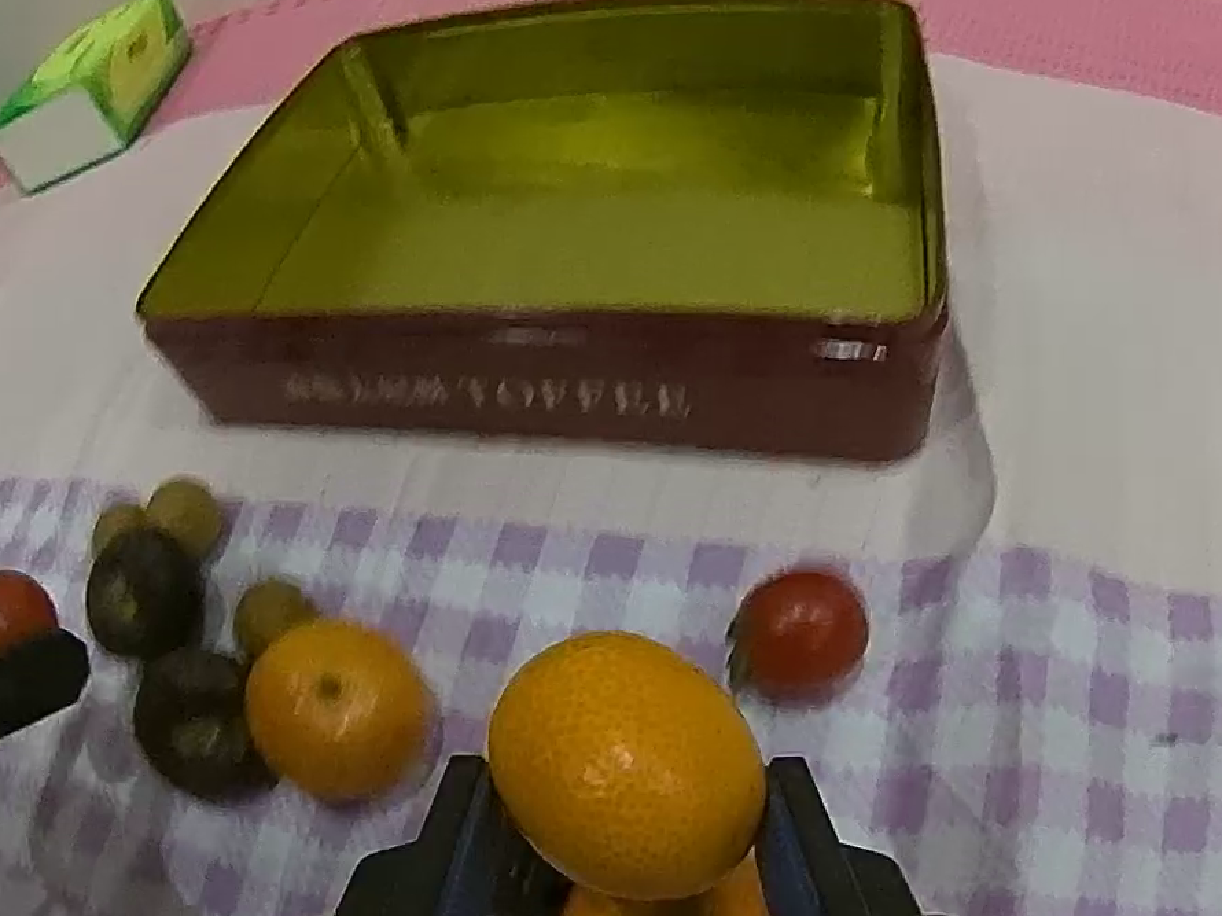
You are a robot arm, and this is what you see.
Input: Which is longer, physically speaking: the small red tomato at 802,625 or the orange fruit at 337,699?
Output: The orange fruit.
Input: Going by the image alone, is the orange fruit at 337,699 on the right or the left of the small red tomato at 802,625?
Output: Left.
